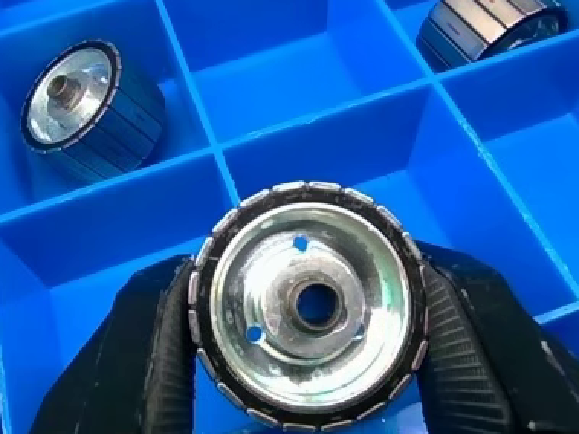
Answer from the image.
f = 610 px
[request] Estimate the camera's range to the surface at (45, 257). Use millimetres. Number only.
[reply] 136
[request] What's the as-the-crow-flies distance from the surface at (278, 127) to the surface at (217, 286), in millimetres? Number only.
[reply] 47
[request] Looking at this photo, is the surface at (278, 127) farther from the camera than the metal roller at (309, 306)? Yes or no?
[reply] yes
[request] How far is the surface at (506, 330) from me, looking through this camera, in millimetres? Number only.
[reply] 79
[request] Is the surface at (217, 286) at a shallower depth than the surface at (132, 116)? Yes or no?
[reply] yes
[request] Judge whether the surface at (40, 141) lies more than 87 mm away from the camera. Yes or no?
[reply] yes
